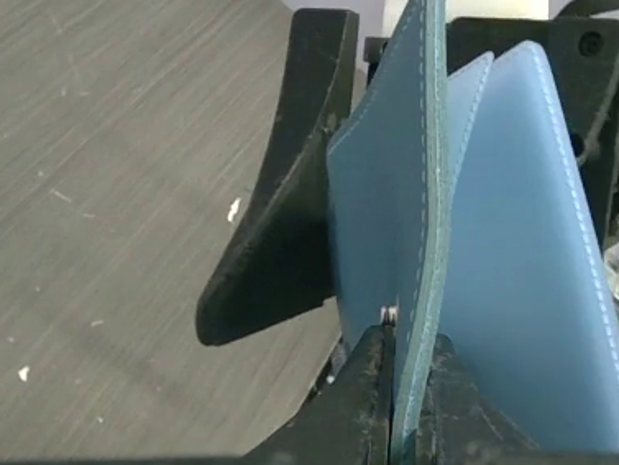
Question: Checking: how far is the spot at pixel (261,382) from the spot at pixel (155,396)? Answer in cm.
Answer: 9.1 centimeters or so.

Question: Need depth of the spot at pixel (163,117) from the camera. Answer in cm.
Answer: Somewhere near 70.3 centimeters.

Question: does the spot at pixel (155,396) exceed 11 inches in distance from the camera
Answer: yes

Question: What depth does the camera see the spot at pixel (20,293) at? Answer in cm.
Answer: Around 56.9 centimeters.

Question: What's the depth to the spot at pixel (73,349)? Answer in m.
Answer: It's roughly 0.567 meters from the lens.

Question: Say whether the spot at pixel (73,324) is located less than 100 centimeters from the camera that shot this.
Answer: yes

